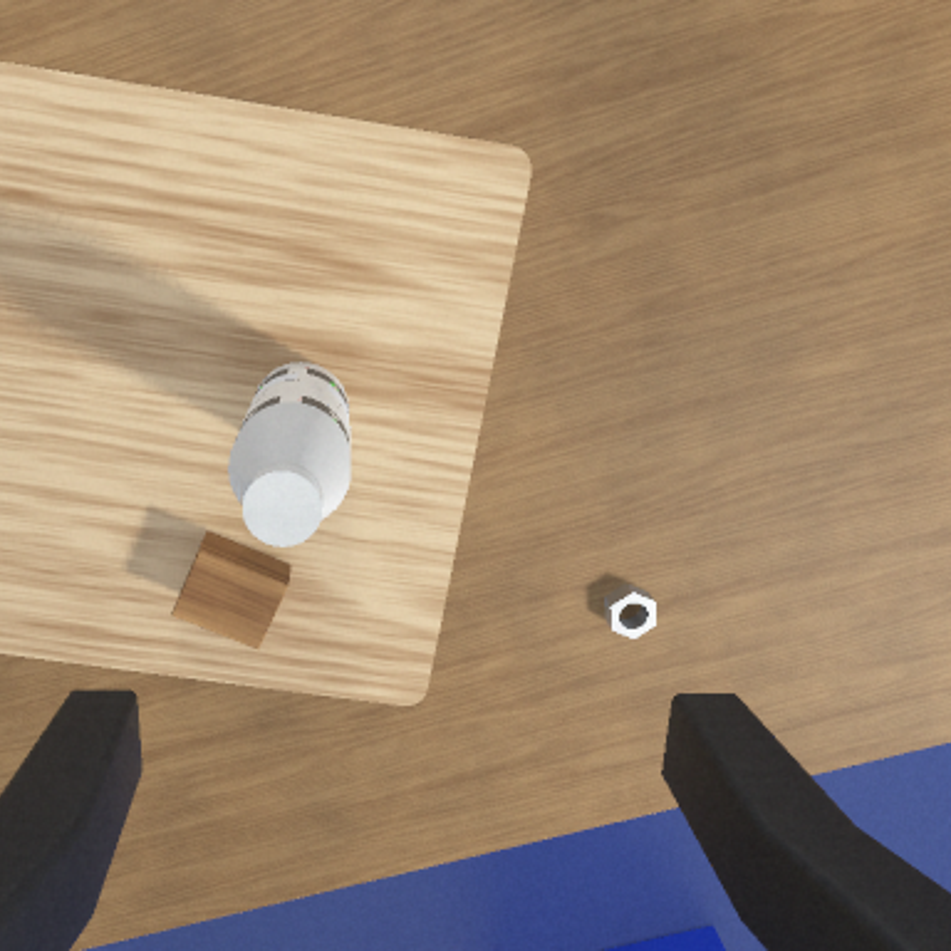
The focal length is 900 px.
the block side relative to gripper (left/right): Left.
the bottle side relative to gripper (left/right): Left.
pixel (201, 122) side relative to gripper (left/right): Left.
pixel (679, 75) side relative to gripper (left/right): Right.
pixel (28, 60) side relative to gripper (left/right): Left.
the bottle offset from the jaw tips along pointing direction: 24.7 centimeters.
